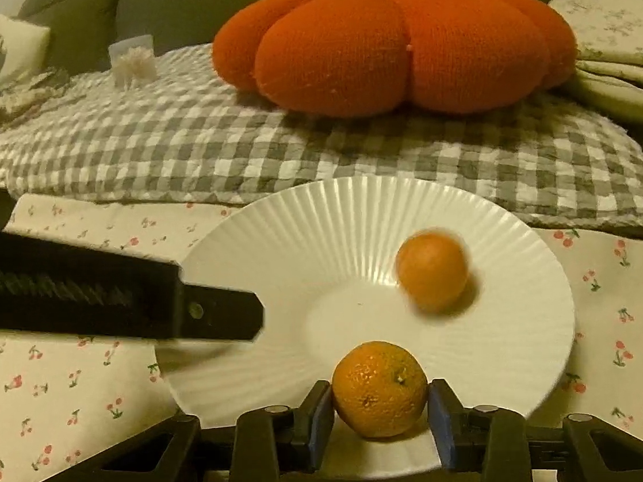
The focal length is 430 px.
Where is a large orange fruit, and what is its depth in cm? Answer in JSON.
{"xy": [379, 381], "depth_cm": 13.1}
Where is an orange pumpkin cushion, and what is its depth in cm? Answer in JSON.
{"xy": [350, 46], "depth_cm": 27.8}
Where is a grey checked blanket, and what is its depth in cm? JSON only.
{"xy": [180, 137], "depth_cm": 35.5}
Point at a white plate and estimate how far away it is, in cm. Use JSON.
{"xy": [315, 249], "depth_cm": 27.1}
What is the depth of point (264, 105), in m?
0.368
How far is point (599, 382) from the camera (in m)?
0.208
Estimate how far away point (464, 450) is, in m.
0.093
